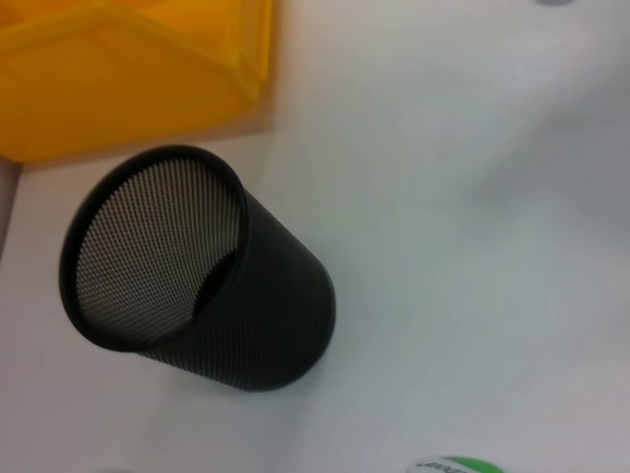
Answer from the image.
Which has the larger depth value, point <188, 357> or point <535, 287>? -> point <535, 287>
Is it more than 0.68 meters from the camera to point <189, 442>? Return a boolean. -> false
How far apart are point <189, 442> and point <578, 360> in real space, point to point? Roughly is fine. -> 0.19 meters
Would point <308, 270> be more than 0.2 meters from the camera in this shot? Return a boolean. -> true
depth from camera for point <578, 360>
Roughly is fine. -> 0.25 meters
